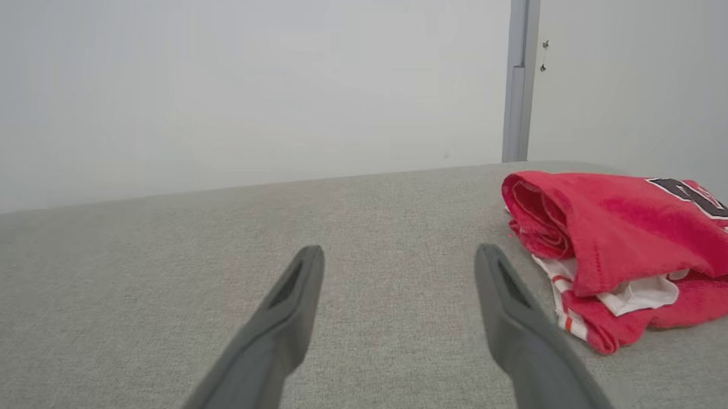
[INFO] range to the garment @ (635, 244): 23.9 cm.
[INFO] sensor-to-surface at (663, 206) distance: 26.5 cm.
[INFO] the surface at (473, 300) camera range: 27.0 cm.
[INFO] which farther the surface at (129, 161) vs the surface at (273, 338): The surface at (129, 161).
